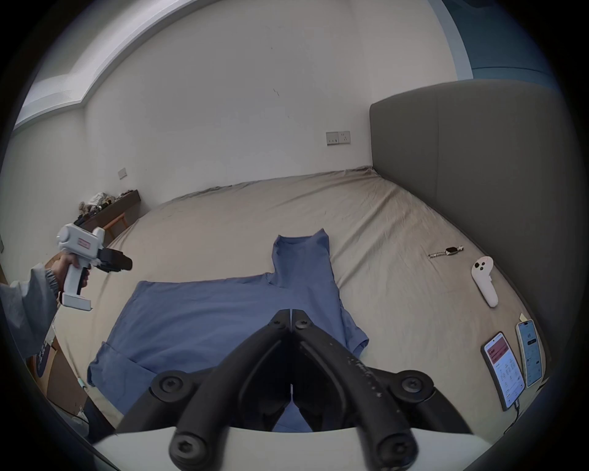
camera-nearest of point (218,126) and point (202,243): Point (202,243).
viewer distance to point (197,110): 98.9 centimetres.
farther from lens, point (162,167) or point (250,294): Point (162,167).
